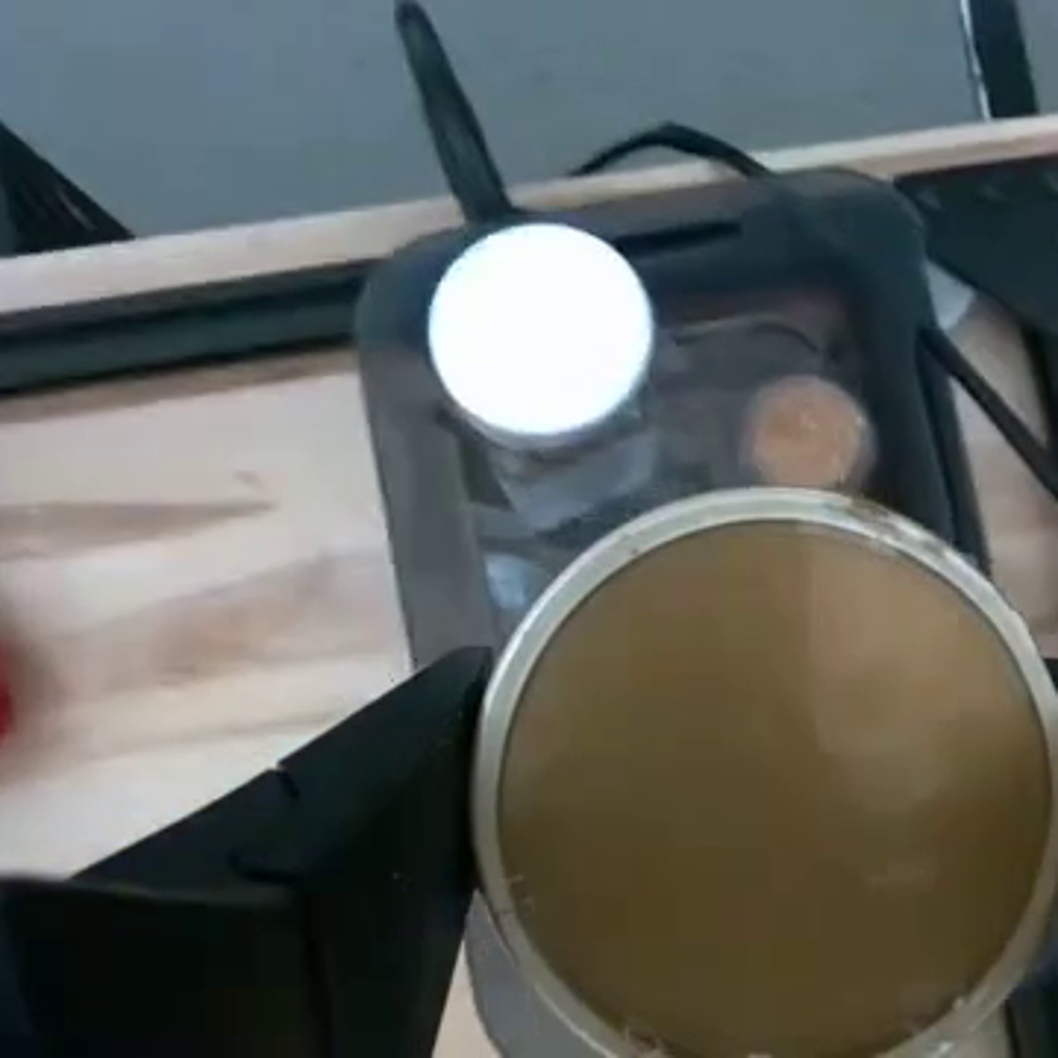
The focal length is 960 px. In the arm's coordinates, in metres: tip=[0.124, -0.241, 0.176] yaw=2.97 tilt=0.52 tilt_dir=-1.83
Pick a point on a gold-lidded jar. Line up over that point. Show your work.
Gold-lidded jar: pixel (777, 783)
Where the gripper would land: (769, 695)
Error right in the image: about 0.000 m
Error up in the image: about -0.009 m
Image right, in the arm's axes = (cos(yaw), sin(yaw)) = (cos(2.97), sin(2.97)) = (-0.985, 0.171)
Image up, in the arm's axes = (-sin(yaw), cos(yaw)) = (-0.171, -0.985)
Move = error right * image right + error up * image up = 0.000 * (-0.985, 0.171) + (-0.009) * (-0.171, -0.985) = (0.002, 0.009) m
Goal = tip + move = (0.124, -0.241) + (0.002, 0.009) = (0.126, -0.232) m
Distance to move = sqrt(0.002^2 + 0.009^2) = 0.009 m
Already lined up (within 0.02 m)? 0.009 < 0.02, so yes
